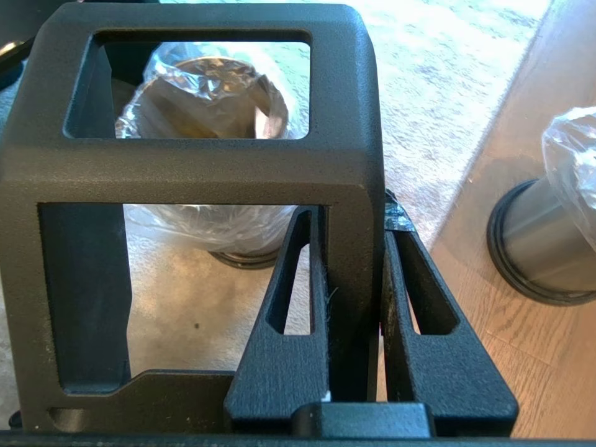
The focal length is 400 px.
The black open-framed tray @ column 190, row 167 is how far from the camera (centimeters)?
roughly 9.3 cm

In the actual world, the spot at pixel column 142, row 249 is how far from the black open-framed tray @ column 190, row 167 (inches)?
roughly 27.2 in

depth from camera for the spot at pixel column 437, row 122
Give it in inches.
roughly 29.6 in

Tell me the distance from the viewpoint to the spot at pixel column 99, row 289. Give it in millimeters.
roughly 125 mm

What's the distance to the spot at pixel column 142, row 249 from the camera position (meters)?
roughly 0.730 m

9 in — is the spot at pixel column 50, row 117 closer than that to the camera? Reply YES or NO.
YES

